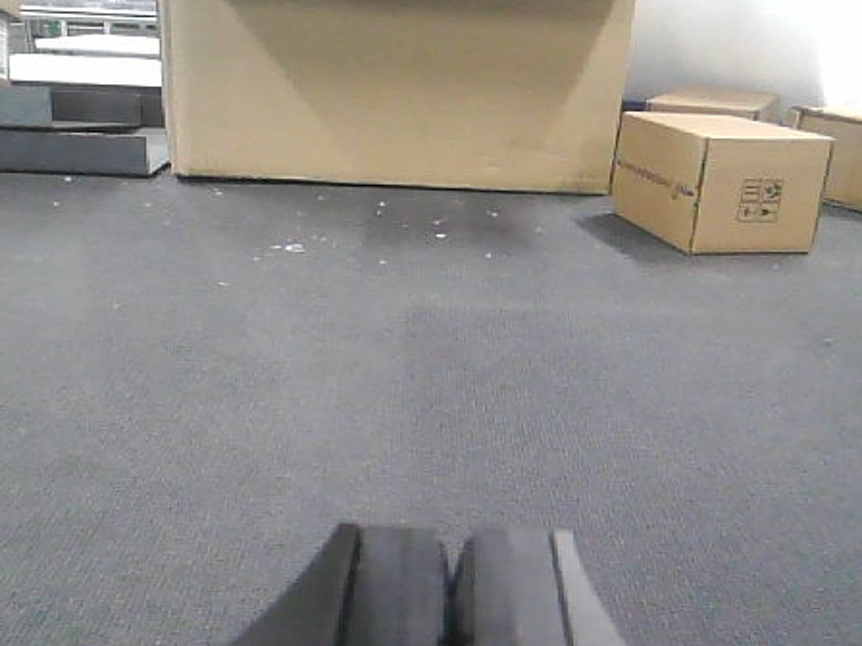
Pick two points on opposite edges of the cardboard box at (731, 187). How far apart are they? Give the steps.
Real size ≈ 18.7 cm
Opposite edges: (614, 171), (820, 200)
Apparent size = √((820 - 614)² + (200 - 171)²) = 208 px
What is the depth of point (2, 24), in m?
1.039
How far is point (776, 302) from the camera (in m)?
0.674
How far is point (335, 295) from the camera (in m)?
0.638
